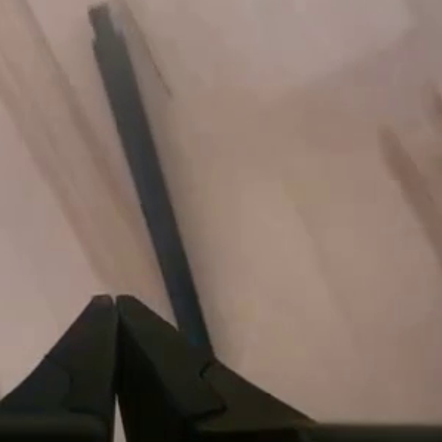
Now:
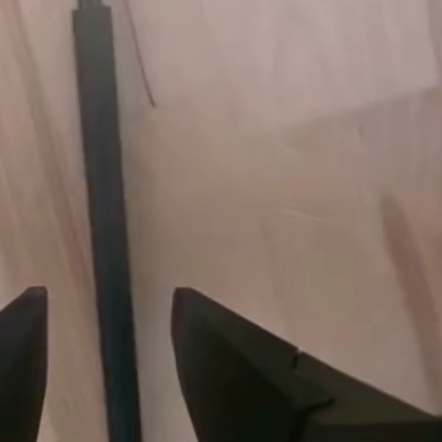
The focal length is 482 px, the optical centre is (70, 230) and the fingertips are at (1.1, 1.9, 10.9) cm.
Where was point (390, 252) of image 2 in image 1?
[394, 174]
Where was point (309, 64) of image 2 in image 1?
[297, 37]
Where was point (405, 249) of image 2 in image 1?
[406, 168]
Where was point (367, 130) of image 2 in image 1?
[356, 82]
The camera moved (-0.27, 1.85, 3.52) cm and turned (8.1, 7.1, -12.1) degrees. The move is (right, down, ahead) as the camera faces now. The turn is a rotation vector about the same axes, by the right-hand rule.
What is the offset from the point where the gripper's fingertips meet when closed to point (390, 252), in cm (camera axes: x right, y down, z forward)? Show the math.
In image 1: (394, 174)
Lens distortion: small
Corrected for the turn = (394, 174) rotated by (-8.1, -7.1, 12.1) degrees = (312, 302)
Parallax in x = 312 - 390 = -78 px
Pixels from centre = 312 - 70 = 242 px
Depth = (focal length * move right - pixels from centre * move ahead) / parallax = (482 * (-0.27) - 242 * 3.52) / (-78) = (-130.14 - 851.84) / (-78) = -981.98 / (-78) = 12.6 cm
Right of the camera = (x - centre x) * depth / focal length = (390 - 70) * 12.6 / 482 = 8.4 cm
Down from the camera = (y - centre y) * depth / focal length = (252 - 230) * 12.6 / 482 = 0.6 cm
Offset = (right, down, depth) - fingertips = (8.4, 0.6, 12.6) - (1.1, 1.9, 10.9) = (7.3, -1.3, 1.7) cm
Between the fingers? no
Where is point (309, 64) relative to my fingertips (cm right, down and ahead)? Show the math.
In image 1: (297, 37)
Lens distortion: small
Corrected for the turn = (297, 37) rotated by (-8.1, -7.1, 12.1) degrees = (246, 160)
Parallax in y = 160 - 64 = 96 px
Pixels from centre = 160 - 230 = -70 px
Depth = (focal length * move down - pixels from centre * move ahead) / parallax = (482 * 1.85 - (-70) * 3.52) / 96 = (891.7 - (-246.4)) / 96 = 1138.1 / 96 = 11.9 cm
Right of the camera = (x - centre x) * depth / focal length = (309 - 70) * 11.9 / 482 = 5.9 cm
Down from the camera = (y - centre y) * depth / focal length = (64 - 230) * 11.9 / 482 = -4.1 cm
Offset = (right, down, depth) - fingertips = (5.9, -4.1, 11.9) - (1.1, 1.9, 10.9) = (4.8, -6.0, 1.0) cm
Between the fingers? no
